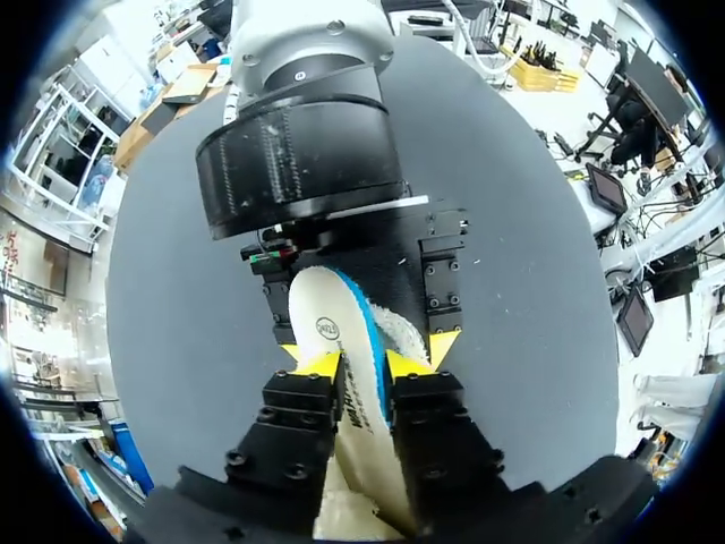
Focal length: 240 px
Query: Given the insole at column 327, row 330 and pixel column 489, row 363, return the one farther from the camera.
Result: Pixel column 489, row 363
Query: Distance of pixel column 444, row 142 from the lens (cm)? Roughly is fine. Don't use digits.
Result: Twenty-one centimetres
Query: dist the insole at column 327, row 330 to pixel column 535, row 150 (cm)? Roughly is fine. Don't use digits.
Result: Twenty-eight centimetres
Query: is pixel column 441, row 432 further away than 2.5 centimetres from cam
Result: Yes
